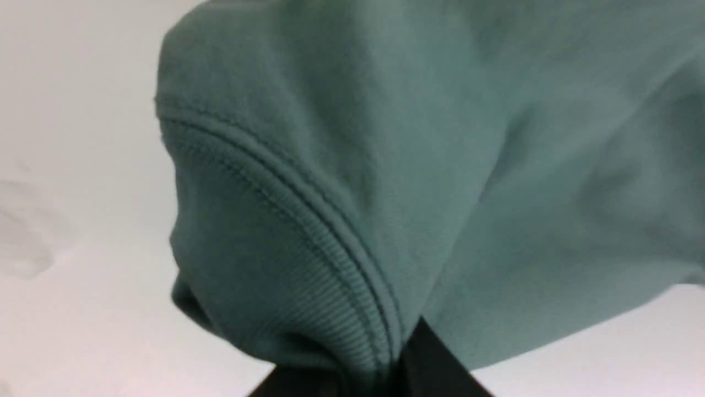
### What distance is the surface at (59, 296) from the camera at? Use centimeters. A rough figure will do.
32 cm

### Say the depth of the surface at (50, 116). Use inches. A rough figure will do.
12 in

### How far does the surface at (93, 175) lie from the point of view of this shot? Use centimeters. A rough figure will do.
30 cm

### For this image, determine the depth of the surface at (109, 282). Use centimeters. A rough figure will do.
32 cm

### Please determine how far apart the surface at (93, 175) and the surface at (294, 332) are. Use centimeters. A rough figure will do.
27 cm

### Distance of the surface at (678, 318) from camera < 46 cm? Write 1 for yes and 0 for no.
1

